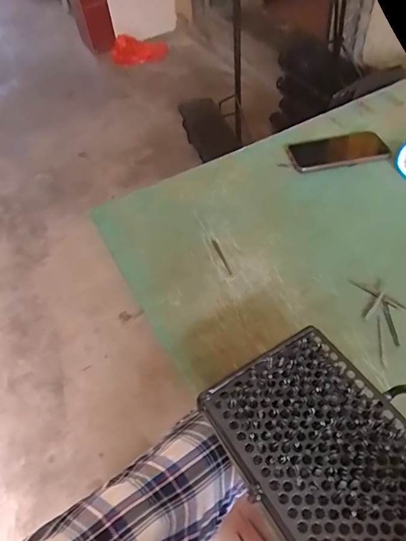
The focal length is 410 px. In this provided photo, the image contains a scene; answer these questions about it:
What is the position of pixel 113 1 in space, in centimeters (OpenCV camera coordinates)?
(-53.1, -159.1, 241.6)

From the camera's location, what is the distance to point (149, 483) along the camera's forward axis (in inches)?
18.01

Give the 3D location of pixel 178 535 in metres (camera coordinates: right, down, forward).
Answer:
(-0.027, 0.286, 0.435)

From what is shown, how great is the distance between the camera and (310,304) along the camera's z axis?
1.757ft

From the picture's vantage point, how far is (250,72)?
154.1cm

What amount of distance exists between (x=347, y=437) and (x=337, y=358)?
0.262 feet

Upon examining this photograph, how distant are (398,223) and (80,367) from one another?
952 millimetres

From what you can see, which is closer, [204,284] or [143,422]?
[204,284]

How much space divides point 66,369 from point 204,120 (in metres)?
1.17

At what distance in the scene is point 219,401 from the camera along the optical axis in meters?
0.38

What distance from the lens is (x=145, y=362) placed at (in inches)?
45.20

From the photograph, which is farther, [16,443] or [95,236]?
[95,236]

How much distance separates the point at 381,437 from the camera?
1.141 feet

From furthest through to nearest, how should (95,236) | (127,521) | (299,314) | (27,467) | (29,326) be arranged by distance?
(95,236) → (29,326) → (27,467) → (299,314) → (127,521)

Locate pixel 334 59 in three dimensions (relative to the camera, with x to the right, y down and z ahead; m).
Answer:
(0.434, -0.695, 1.340)

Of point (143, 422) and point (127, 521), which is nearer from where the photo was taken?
point (127, 521)

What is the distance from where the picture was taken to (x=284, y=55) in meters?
1.75

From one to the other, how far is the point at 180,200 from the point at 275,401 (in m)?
0.38

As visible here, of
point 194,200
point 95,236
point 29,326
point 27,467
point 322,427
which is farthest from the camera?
point 95,236

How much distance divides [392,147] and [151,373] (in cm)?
80.0

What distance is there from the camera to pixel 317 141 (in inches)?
29.07

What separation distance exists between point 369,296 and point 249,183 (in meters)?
0.26

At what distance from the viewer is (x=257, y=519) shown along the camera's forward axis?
35.66 inches
